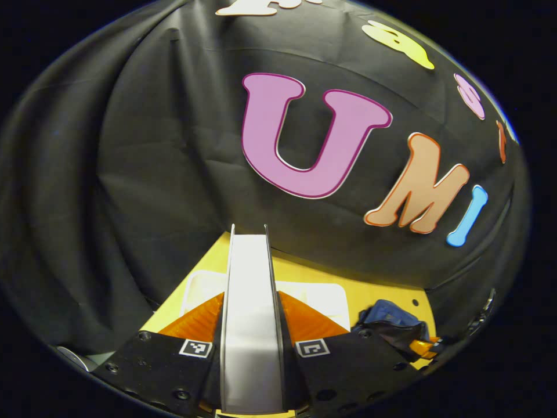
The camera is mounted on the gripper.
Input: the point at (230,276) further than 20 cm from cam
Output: no
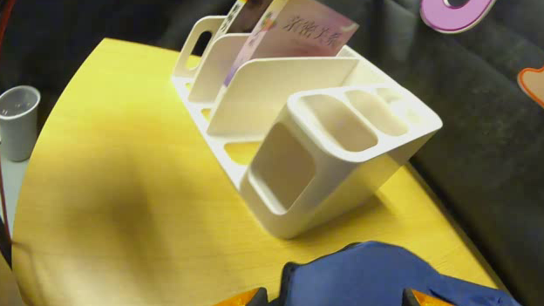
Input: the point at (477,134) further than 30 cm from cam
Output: yes
